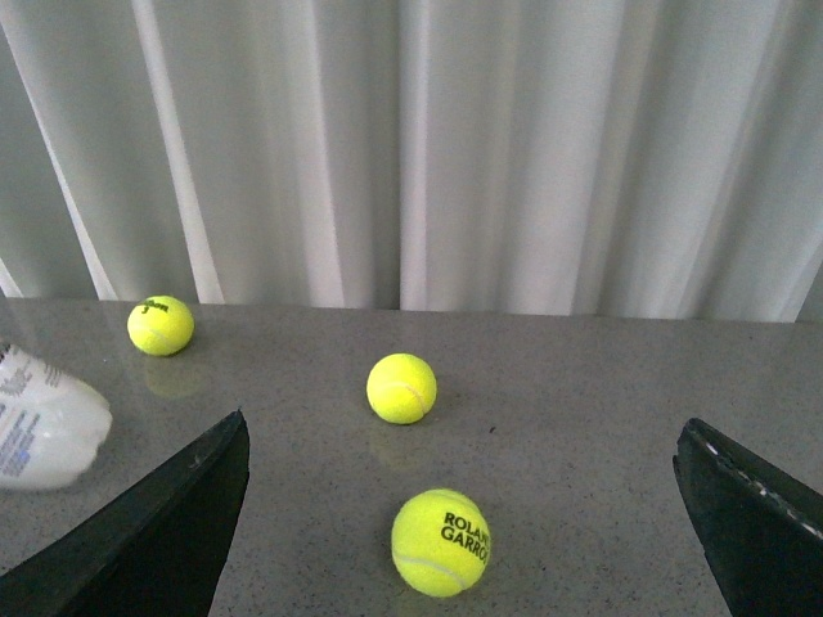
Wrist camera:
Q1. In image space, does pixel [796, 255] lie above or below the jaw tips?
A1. Above

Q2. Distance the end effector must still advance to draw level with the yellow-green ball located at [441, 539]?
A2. Around 5.2 in

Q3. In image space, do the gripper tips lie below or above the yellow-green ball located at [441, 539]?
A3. Above

